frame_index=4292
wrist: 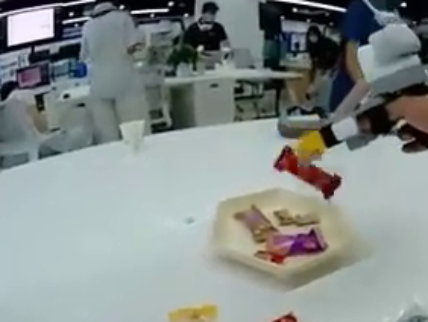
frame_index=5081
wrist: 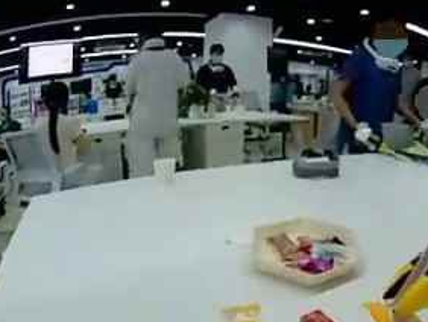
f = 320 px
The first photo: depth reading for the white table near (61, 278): 40.3 centimeters.
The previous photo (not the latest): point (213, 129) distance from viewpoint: 108.9 centimeters.
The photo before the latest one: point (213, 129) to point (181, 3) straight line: 578.7 centimeters.
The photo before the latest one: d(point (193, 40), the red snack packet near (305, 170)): 396.2 centimeters.
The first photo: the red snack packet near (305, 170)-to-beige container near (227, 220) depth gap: 8.3 centimeters.
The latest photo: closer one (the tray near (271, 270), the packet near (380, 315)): The packet.
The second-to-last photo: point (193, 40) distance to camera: 401.5 centimeters.
